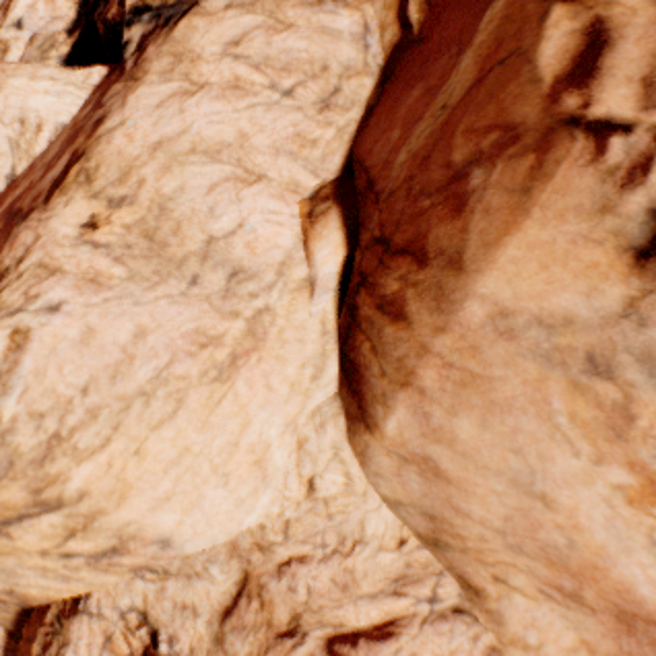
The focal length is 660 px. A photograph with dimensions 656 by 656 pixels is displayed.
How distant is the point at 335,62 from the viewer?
23.0 feet

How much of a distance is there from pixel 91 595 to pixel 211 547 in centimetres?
107

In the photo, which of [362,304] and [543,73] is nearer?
[543,73]

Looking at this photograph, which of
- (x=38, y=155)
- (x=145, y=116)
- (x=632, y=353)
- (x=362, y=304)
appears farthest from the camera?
(x=38, y=155)

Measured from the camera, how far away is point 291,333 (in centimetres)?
603

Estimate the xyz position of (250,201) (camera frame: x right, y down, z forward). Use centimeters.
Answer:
(-77, -125, 630)

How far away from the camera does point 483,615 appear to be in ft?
19.7

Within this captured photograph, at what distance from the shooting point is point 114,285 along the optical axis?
5639 millimetres

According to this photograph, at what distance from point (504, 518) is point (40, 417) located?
3.70 m

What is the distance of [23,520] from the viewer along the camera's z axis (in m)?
5.08

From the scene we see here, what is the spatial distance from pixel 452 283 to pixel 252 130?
272 centimetres

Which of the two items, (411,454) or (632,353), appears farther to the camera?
(411,454)

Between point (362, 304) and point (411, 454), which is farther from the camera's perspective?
point (362, 304)

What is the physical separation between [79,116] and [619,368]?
6102 millimetres

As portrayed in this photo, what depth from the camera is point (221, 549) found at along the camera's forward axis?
5.71 meters

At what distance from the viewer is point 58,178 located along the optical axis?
631cm

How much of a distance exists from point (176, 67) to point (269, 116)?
1.21m

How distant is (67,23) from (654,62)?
1106 cm

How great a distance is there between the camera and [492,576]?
19.1 ft

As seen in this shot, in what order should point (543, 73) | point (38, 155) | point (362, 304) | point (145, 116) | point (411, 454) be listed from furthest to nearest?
point (38, 155)
point (145, 116)
point (362, 304)
point (411, 454)
point (543, 73)

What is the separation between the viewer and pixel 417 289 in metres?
5.48

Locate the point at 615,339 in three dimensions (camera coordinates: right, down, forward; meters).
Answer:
(1.81, 0.04, 4.73)

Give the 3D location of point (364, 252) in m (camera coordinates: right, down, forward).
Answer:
(0.29, -0.71, 6.09)
